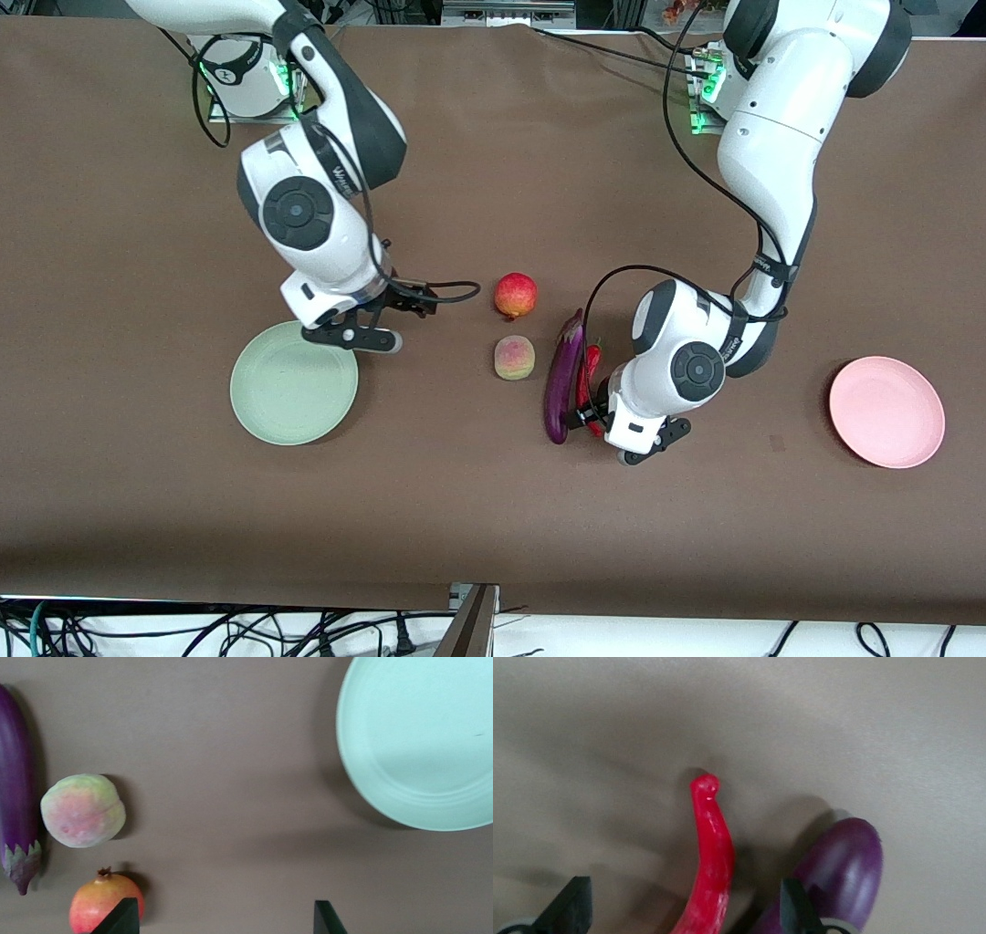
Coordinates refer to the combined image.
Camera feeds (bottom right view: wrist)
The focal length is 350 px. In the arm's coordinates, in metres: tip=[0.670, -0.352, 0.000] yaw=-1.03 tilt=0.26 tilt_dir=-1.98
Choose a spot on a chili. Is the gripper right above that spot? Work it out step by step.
Chili: at (708, 888)
Where the gripper would land: (687, 888)
Gap right in the picture ≈ 0.009 m
Gap up in the picture ≈ 0.004 m
Picture right, in the arm's axes = (cos(yaw), sin(yaw)) = (cos(-1.03), sin(-1.03)) = (0.515, -0.857)
Picture up, in the arm's axes = (-sin(yaw), cos(yaw)) = (0.857, 0.515)
Move = gap right × picture right + gap up × picture up = 0.009 × (0.515, -0.857) + 0.004 × (0.857, 0.515) = (0.008, -0.006) m
Goal = tip + move = (0.670, -0.352) + (0.008, -0.006) = (0.678, -0.358) m
Distance to move = √(0.008² + (-0.006)²) = 0.010 m
Lined up (within 0.02 m)? 0.010 < 0.02, so yes
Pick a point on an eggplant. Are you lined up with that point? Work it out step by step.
Eggplant: at (841, 868)
Where the gripper would land: (687, 888)
Gap right in the picture ≈ 0.064 m
Gap up in the picture ≈ 0.017 m
Picture right, in the arm's axes = (cos(yaw), sin(yaw)) = (cos(-1.03), sin(-1.03)) = (0.515, -0.857)
Picture up, in the arm's axes = (-sin(yaw), cos(yaw)) = (0.857, 0.515)
Move = gap right × picture right + gap up × picture up = 0.064 × (0.515, -0.857) + 0.017 × (0.857, 0.515) = (0.048, -0.046) m
Goal = tip + move = (0.670, -0.352) + (0.048, -0.046) = (0.718, -0.398) m
Distance to move = √(0.048² + (-0.046)²) = 0.066 m
Lined up (within 0.02 m)? 0.066 ≥ 0.02, so no
